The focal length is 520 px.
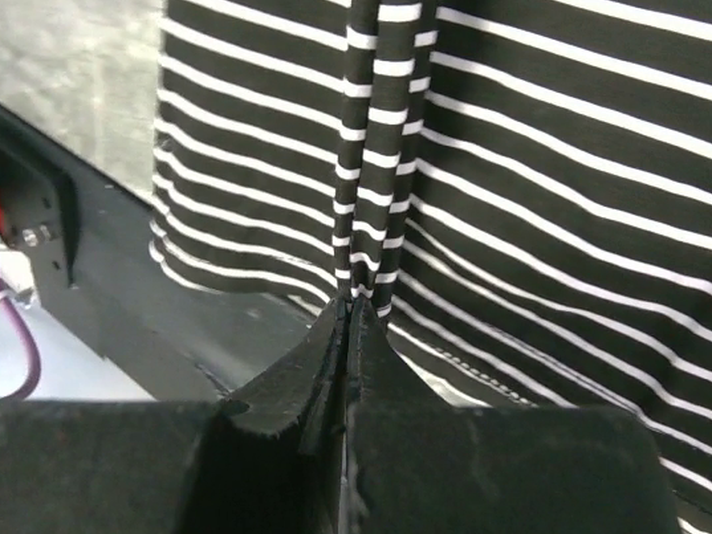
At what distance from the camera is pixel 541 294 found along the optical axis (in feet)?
0.444

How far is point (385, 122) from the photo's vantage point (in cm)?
12.2

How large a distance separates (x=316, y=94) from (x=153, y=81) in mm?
78

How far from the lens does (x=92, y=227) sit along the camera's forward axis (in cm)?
25.9

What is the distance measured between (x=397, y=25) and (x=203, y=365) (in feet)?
0.606

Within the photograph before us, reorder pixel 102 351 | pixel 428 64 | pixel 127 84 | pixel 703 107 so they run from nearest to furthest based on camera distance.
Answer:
pixel 703 107, pixel 428 64, pixel 127 84, pixel 102 351

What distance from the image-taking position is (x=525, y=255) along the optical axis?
0.133 metres

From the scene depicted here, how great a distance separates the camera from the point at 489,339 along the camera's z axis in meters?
0.151

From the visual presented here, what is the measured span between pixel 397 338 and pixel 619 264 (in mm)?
74

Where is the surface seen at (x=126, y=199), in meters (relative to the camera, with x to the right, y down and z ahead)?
(-0.102, -0.030, 0.232)

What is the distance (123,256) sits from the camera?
251 mm

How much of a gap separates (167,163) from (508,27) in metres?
0.131

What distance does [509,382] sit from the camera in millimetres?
153

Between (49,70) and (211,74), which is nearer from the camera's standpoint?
(211,74)

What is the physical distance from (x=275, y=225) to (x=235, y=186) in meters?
0.019

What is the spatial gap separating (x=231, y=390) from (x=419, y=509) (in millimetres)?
221

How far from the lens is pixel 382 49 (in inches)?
4.53

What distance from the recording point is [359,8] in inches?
4.56

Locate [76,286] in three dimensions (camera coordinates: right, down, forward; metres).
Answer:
(-0.156, 0.011, 0.293)

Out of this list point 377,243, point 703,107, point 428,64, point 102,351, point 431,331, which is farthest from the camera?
point 102,351

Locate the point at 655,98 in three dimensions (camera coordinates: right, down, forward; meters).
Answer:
(0.060, -0.034, 0.101)

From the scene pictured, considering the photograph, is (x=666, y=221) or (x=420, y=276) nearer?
(x=666, y=221)
